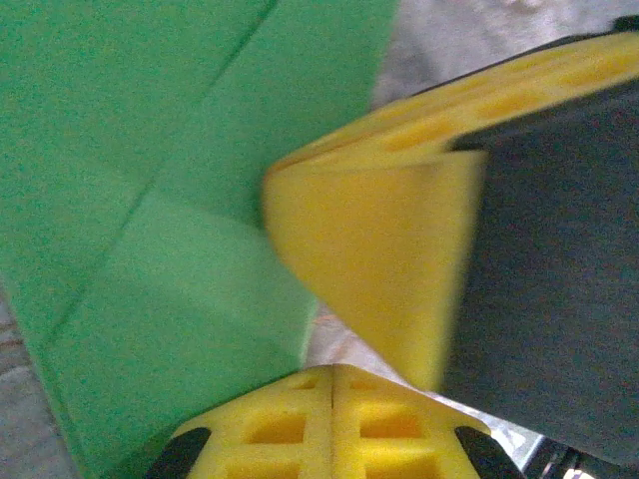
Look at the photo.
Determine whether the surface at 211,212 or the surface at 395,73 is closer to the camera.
surface at 211,212

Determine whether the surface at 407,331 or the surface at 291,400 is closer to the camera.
surface at 407,331

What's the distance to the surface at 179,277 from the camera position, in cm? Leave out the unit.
6.7

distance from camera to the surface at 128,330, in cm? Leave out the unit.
6.3

